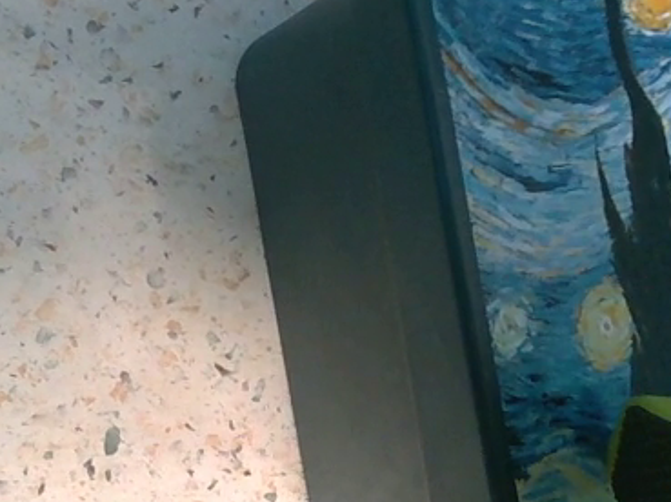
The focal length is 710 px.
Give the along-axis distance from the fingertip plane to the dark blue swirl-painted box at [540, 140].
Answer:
roughly 0.017 m
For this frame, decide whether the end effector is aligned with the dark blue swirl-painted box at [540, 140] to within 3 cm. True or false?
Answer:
false
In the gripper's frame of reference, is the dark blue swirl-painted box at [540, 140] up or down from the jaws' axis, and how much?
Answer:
0.034 m up
